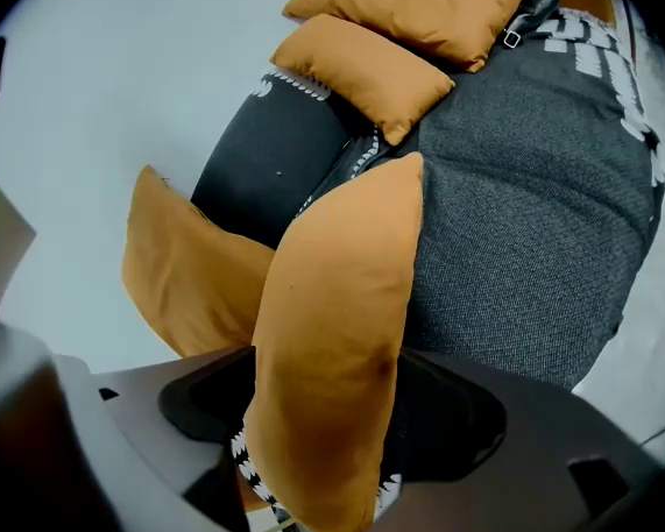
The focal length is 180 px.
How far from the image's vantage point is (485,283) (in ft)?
0.442

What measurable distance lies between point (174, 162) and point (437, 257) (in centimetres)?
60.0

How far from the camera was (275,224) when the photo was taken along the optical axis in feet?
1.417

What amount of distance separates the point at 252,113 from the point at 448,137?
0.410 meters

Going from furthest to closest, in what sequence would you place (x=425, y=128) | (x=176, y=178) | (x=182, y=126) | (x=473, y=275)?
1. (x=176, y=178)
2. (x=182, y=126)
3. (x=425, y=128)
4. (x=473, y=275)

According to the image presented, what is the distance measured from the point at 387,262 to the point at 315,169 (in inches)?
15.11

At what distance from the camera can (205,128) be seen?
0.314 m

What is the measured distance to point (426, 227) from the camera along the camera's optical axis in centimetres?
18.8

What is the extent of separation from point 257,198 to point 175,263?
24.0cm

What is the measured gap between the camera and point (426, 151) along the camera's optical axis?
218 mm

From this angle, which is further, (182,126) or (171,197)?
(182,126)

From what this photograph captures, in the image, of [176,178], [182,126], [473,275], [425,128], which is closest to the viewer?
[473,275]

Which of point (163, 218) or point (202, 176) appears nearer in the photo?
point (163, 218)

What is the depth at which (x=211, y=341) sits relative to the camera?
250mm

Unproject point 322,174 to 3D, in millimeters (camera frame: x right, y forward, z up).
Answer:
(-24, 400, 225)

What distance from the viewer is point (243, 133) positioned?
1.069 feet

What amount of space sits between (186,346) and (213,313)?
110 millimetres

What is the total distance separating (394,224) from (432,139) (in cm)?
23.7

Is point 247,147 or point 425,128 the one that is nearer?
point 425,128

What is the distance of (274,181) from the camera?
15.07 inches

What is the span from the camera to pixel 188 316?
250mm

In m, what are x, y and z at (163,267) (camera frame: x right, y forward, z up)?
(-0.314, 0.250, -0.003)

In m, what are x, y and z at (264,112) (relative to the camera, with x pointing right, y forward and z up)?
(-0.152, 0.311, 0.354)
